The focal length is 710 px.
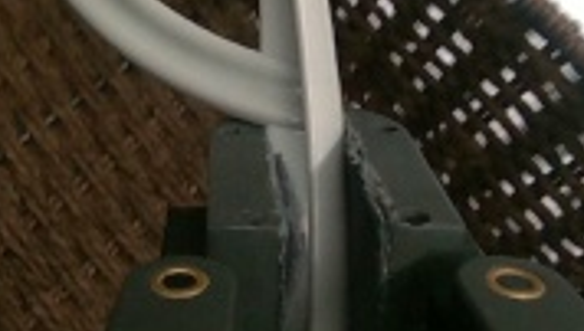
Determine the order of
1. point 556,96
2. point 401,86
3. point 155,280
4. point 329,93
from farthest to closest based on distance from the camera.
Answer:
point 401,86, point 556,96, point 329,93, point 155,280

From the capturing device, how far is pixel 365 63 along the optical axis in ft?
0.845

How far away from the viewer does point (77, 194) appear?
0.862 feet

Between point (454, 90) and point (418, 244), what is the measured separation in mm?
164

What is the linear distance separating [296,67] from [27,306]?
17.8cm

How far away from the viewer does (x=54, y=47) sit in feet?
0.908

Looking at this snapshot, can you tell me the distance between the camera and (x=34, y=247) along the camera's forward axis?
10.00 inches

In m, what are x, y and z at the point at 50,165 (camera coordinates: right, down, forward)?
(-0.091, 0.000, 0.264)

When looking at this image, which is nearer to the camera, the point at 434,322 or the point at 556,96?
the point at 434,322

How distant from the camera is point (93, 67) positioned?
278 millimetres

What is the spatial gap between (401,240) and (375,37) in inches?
6.93

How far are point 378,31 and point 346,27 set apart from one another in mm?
15

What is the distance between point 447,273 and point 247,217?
0.022m

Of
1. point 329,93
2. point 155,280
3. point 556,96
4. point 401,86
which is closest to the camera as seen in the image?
point 155,280

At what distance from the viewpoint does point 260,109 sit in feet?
0.358

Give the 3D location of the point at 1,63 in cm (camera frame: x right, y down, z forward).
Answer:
(-11.4, -4.0, 27.0)

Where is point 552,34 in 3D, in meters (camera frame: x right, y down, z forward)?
(0.070, -0.036, 0.197)

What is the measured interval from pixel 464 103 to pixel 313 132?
144mm

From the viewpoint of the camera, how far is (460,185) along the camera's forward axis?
0.257m

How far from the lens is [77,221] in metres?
0.260

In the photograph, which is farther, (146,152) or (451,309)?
(146,152)

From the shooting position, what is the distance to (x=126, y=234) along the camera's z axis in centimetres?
26.3

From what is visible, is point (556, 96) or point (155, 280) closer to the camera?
point (155, 280)
